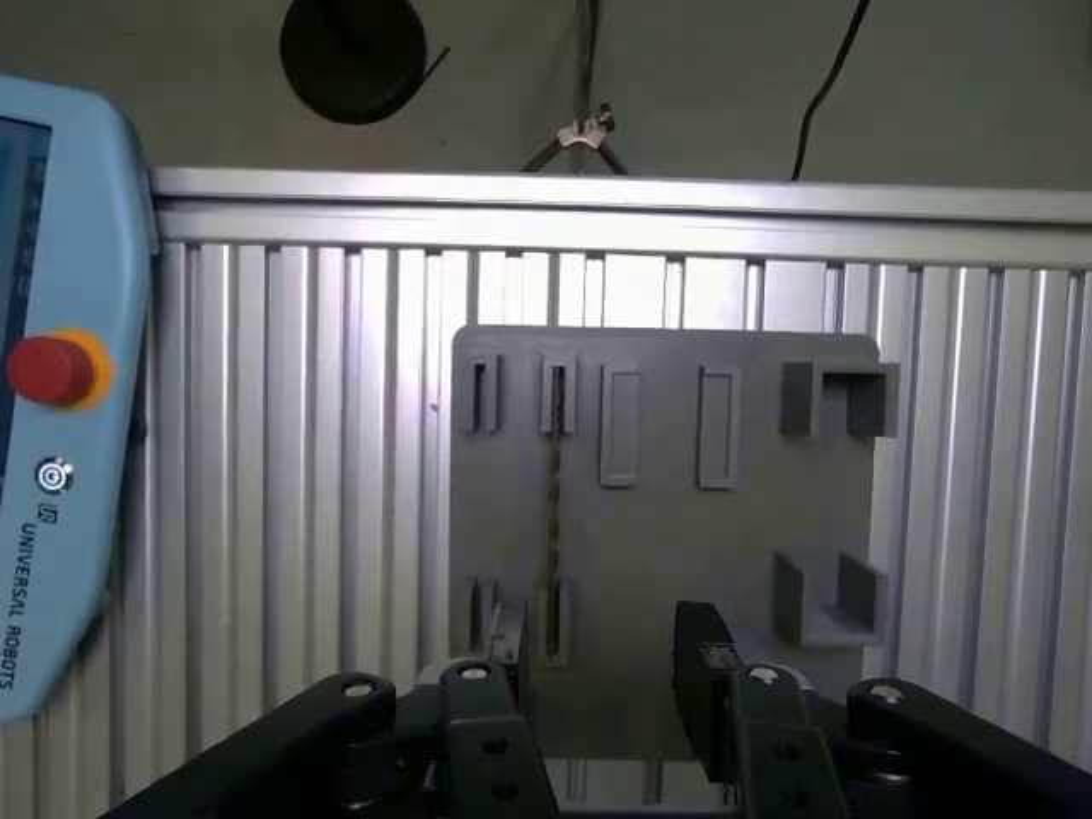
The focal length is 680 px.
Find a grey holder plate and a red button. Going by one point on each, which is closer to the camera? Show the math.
Grey holder plate: at (719, 447), depth ≈ 32.2 cm
Red button: at (52, 371), depth ≈ 28.3 cm
Compare the depths: 28.3 < 32.2
Closer: red button
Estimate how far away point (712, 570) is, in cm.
33.1
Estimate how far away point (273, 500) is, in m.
0.34
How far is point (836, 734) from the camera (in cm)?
10.7
